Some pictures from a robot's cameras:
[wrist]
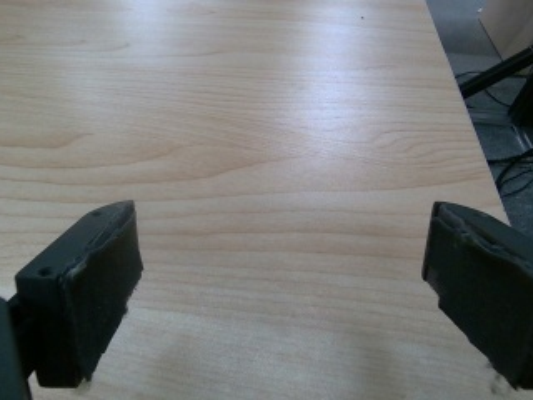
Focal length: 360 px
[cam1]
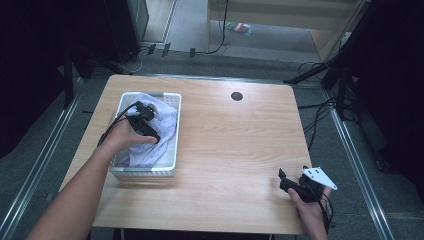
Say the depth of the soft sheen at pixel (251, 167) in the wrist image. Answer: Looks like 0.171 m.
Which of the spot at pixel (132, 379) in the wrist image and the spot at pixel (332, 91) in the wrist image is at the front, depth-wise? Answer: The spot at pixel (132, 379) in the wrist image sits closer.
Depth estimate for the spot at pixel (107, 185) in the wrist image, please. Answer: I'd say 0.160 m.
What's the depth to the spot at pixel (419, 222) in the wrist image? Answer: Somewhere near 0.153 m.
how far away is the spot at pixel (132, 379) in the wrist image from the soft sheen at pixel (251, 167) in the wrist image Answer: roughly 0.100 m
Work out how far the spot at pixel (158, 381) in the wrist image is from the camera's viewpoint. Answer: 0.109 m from the camera.
